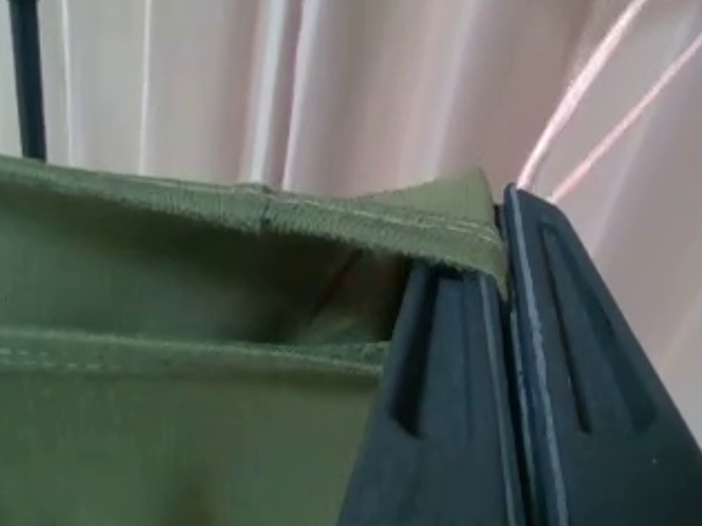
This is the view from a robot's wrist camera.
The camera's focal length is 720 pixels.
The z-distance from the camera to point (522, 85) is 0.62 m.
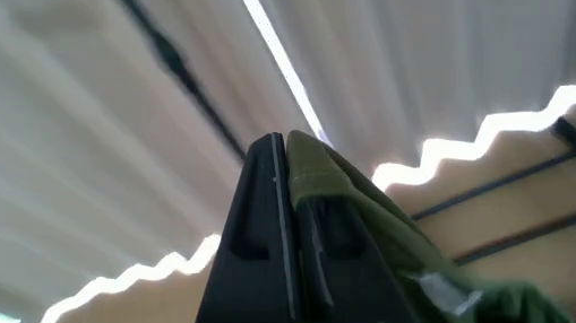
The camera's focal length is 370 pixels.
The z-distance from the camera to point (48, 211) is 1.01 m.
